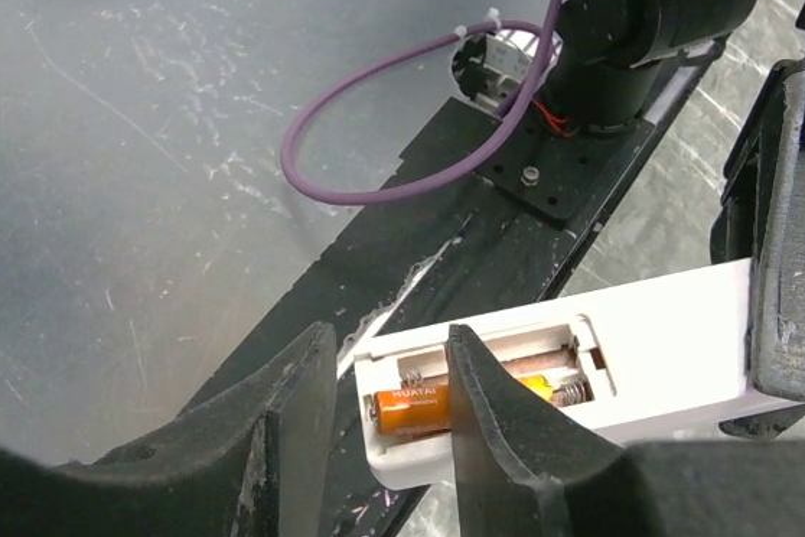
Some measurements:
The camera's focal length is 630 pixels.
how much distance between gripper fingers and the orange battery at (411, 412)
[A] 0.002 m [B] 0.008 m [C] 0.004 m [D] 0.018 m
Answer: [D] 0.018 m
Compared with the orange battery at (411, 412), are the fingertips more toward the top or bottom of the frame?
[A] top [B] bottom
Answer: [A] top
